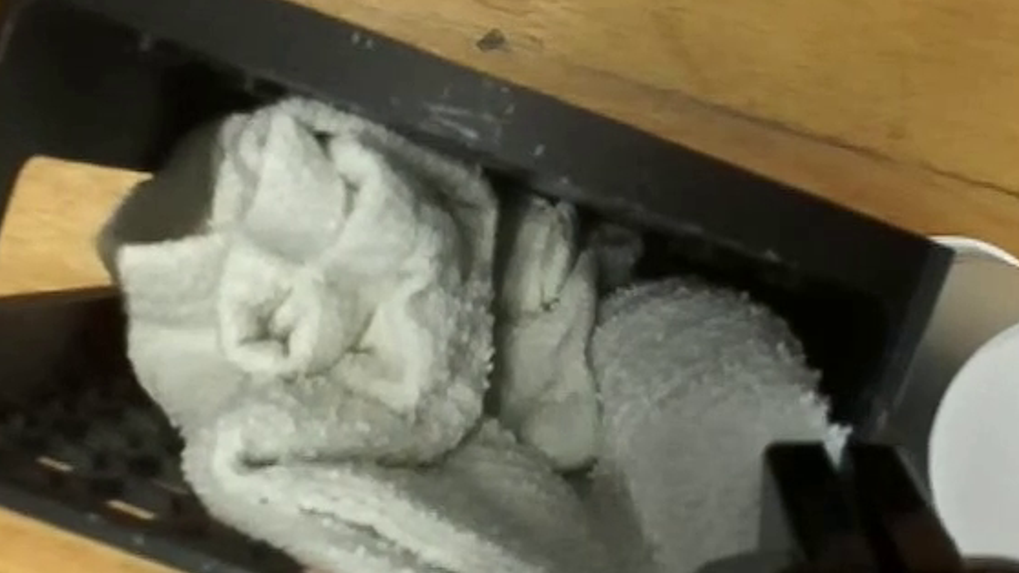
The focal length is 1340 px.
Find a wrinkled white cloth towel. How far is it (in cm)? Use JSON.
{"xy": [302, 245], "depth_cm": 20.7}
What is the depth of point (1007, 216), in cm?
31.7
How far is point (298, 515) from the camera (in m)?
0.20
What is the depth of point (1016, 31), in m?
0.31
